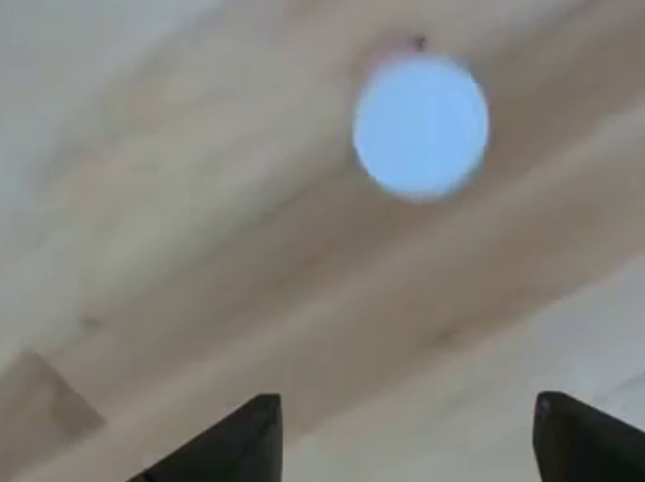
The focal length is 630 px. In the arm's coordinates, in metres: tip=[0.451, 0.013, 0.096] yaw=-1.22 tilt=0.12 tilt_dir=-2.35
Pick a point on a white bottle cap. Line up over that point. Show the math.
White bottle cap: pixel (419, 117)
Where the gripper would land: (367, 231)
Offset right in the picture ≈ 0.006 m
Offset up in the picture ≈ 0.046 m
Picture right, in the arm's axes = (cos(yaw), sin(yaw)) = (cos(-1.22), sin(-1.22)) = (0.344, -0.939)
Picture up, in the arm's axes = (-sin(yaw), cos(yaw)) = (0.939, 0.344)
Move = offset right × picture right + offset up × picture up = 0.006 × (0.344, -0.939) + 0.046 × (0.939, 0.344) = (0.045, 0.010) m
Goal = tip + move = (0.451, 0.013) + (0.045, 0.010) = (0.496, 0.023) m
Length of the move = √(0.045² + 0.010²) = 0.046 m
Lined up before moving (within 0.02 m)? 0.046 ≥ 0.02, so no
